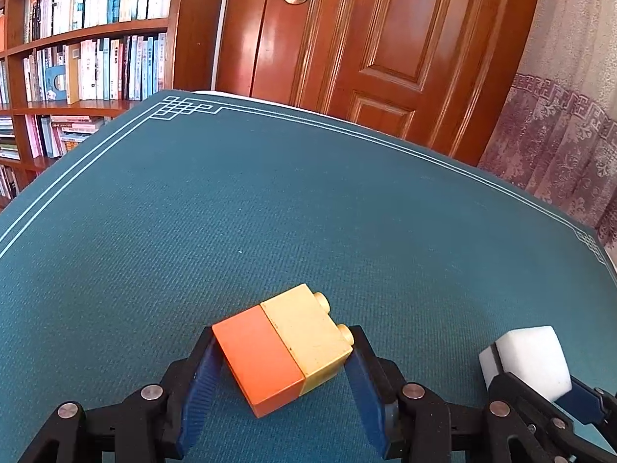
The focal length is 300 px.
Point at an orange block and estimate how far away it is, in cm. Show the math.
Pixel: (271, 380)
Endpoints: (232, 373), (285, 345)
Apparent size = sqrt((285 - 232)^2 + (373 - 345)^2) = 60 px
True size ≈ 1.9 cm
Depth = focal length * true size / apparent size = 300 * 1.9 / 60 = 9.5 cm
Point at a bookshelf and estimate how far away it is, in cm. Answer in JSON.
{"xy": [189, 26], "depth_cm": 54.7}
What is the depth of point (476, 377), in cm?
14.1
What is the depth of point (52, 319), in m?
0.124
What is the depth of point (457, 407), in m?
0.070
